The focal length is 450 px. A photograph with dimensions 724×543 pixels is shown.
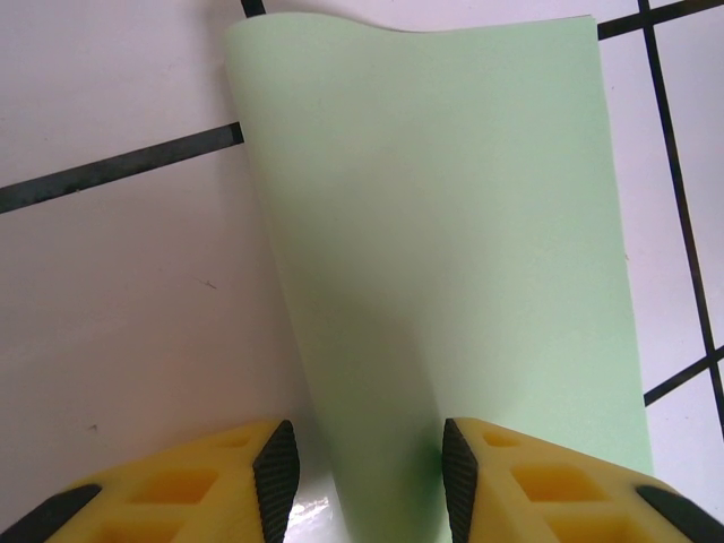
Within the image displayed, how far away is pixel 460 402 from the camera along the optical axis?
0.345 ft

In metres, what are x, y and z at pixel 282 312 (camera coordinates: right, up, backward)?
(-0.016, -0.008, -0.091)

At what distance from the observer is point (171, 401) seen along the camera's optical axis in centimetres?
8.5

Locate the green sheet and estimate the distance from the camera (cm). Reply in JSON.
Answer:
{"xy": [453, 227], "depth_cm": 10.1}

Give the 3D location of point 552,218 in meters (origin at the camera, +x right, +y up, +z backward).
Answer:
(0.048, 0.014, -0.111)

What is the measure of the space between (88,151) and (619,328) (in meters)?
0.13

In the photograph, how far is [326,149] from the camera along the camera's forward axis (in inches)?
3.54

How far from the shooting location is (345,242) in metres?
0.09

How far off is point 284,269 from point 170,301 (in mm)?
22

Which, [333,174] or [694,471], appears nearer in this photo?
[333,174]

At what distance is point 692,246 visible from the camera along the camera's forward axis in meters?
0.13

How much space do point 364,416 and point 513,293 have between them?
0.05 m

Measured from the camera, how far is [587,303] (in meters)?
0.12

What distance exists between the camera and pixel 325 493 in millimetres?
97

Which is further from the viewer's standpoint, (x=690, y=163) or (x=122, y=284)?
(x=690, y=163)

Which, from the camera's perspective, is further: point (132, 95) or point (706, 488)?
point (706, 488)

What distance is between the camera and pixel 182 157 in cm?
8.3

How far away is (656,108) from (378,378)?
0.10 meters
